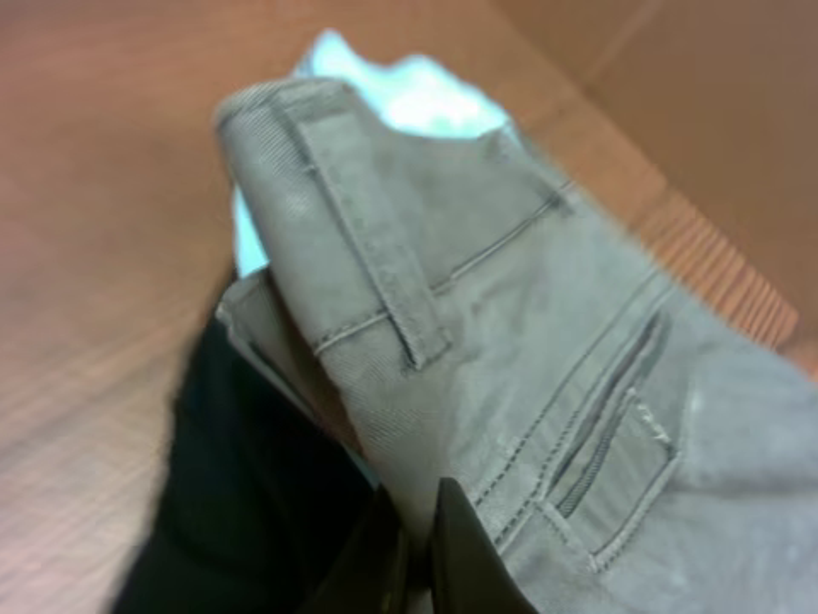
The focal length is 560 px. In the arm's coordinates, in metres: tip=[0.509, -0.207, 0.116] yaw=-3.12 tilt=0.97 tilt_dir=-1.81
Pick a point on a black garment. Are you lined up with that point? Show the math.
Black garment: pixel (244, 497)
Spot straight below the gripper: (304, 550)
Error right in the picture: about -0.022 m
Error up in the picture: about 0.016 m
Picture right, in the arm's axes = (cos(yaw), sin(yaw)) = (cos(-3.12), sin(-3.12)) = (-1.000, -0.022)
Picture up, in the arm's axes = (-sin(yaw), cos(yaw)) = (0.022, -1.000)
Move = error right * picture right + error up * picture up = -0.022 * (-1.000, -0.022) + 0.016 * (0.022, -1.000) = (0.022, -0.016) m
New position = tip + move = (0.509, -0.207) + (0.022, -0.016) = (0.531, -0.223) m
Length of the move = sqrt(0.022^2 + (-0.016)^2) = 0.027 m
Lined up (within 0.02 m)? 0.027 >= 0.02, so no
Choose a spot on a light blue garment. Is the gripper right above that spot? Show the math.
Light blue garment: pixel (391, 92)
Spot straight below the gripper: (304, 550)
Error right in the picture: about 0.023 m
Error up in the picture: about 0.227 m
Picture right, in the arm's axes = (cos(yaw), sin(yaw)) = (cos(-3.12), sin(-3.12)) = (-1.000, -0.022)
Picture up, in the arm's axes = (-sin(yaw), cos(yaw)) = (0.022, -1.000)
Move = error right * picture right + error up * picture up = 0.023 * (-1.000, -0.022) + 0.227 * (0.022, -1.000) = (-0.018, -0.228) m
New position = tip + move = (0.509, -0.207) + (-0.018, -0.228) = (0.491, -0.435) m
Length of the move = sqrt((-0.018)^2 + (-0.228)^2) = 0.229 m
Lined up (within 0.02 m)? 0.229 >= 0.02, so no
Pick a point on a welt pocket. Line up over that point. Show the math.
Welt pocket: pixel (610, 428)
Spot straight below the gripper: (304, 550)
Error right in the picture: about 0.109 m
Error up in the picture: about 0.046 m
Picture right, in the arm's axes = (cos(yaw), sin(yaw)) = (cos(-3.12), sin(-3.12)) = (-1.000, -0.022)
Picture up, in the arm's axes = (-sin(yaw), cos(yaw)) = (0.022, -1.000)
Move = error right * picture right + error up * picture up = 0.109 * (-1.000, -0.022) + 0.046 * (0.022, -1.000) = (-0.108, -0.048) m
New position = tip + move = (0.509, -0.207) + (-0.108, -0.048) = (0.401, -0.255) m
Length of the move = sqrt((-0.108)^2 + (-0.048)^2) = 0.118 m
Lined up already (within 0.02 m)? 0.118 >= 0.02, so no
